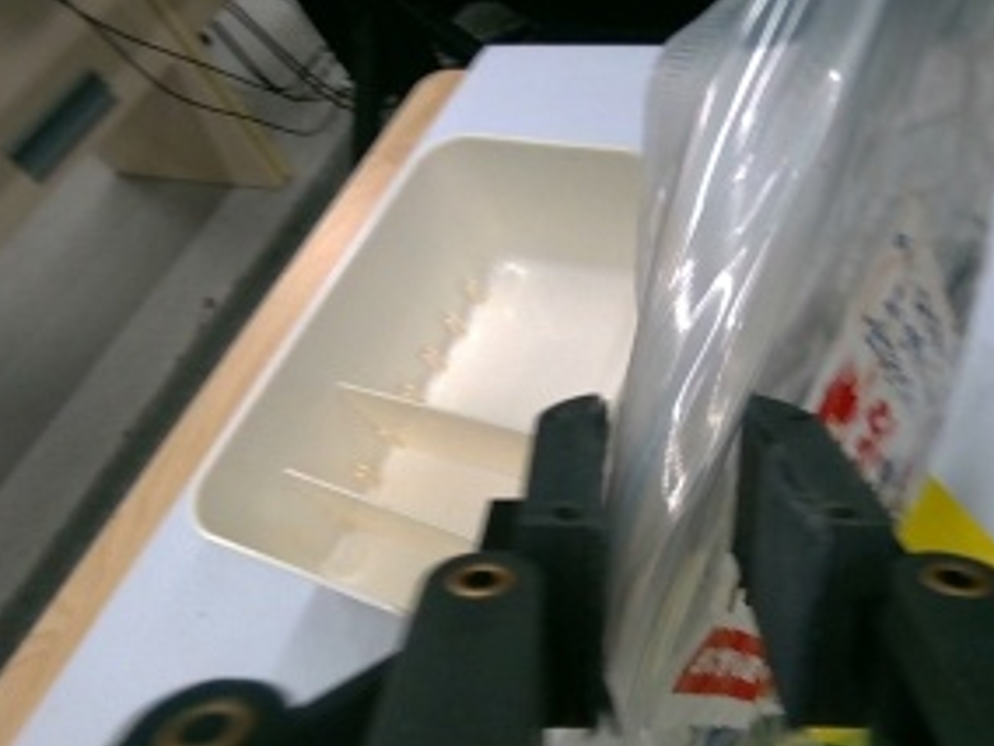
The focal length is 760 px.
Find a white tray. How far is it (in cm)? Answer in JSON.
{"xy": [463, 327], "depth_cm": 43.7}
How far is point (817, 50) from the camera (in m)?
0.097
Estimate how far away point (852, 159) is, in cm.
10.3
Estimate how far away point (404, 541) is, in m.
0.353
